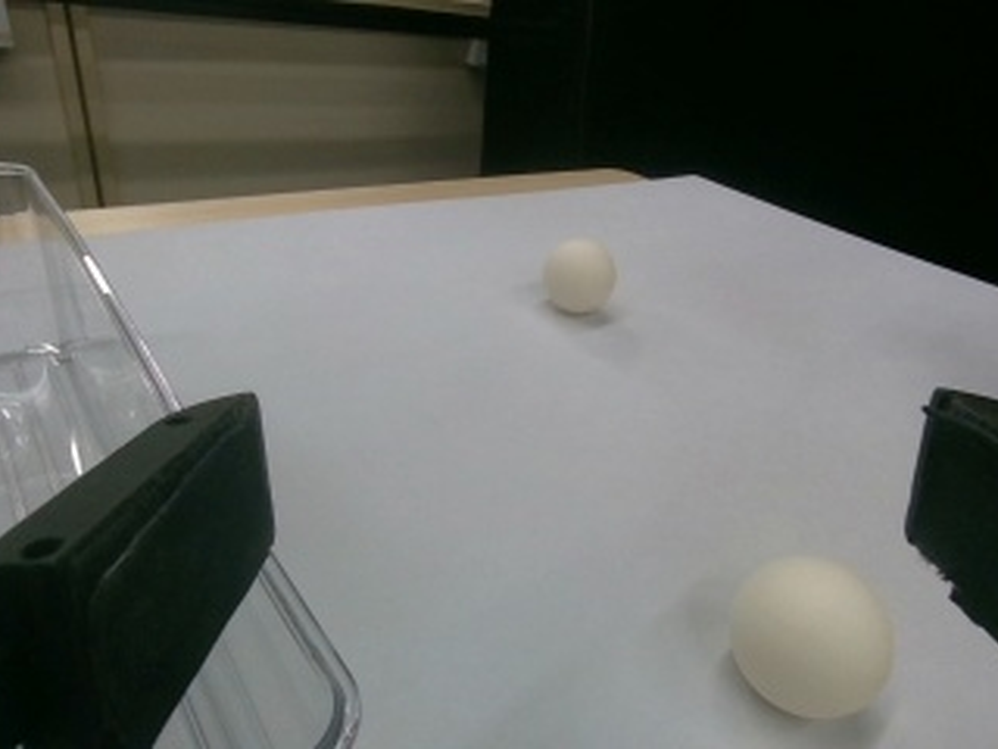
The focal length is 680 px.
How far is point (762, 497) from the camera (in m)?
0.256
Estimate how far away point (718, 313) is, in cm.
40.0
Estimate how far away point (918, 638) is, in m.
0.207
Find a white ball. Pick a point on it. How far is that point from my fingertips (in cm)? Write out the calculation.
Where the fingertips would meet: at (582, 413), depth ≈ 11.2 cm
White ball: at (812, 625), depth ≈ 16.1 cm
Forward = object depth − fingertip depth = 16.1 − 11.2 = 4.9 cm
Right of the fingertips ≈ 6.0 cm
Down from the fingertips ≈ 5.4 cm
Straight-line distance = √(forward² + right² + down²) = √(4.9² + 6.0² + 5.4²) = 9.4 cm
